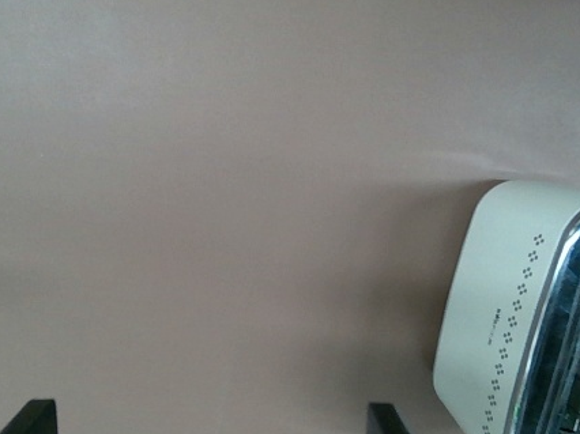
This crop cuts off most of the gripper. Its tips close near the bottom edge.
If we only count the gripper's forward direction, how far is the toaster from the fingertips?
[a] 25 in
[b] 14 in
[c] 8 in
[d] 44 in
-> [c] 8 in
What is the lateral distance, with direction, from the gripper tips to the toaster?
[a] right by 9 in
[b] left by 9 in
-> [a] right by 9 in
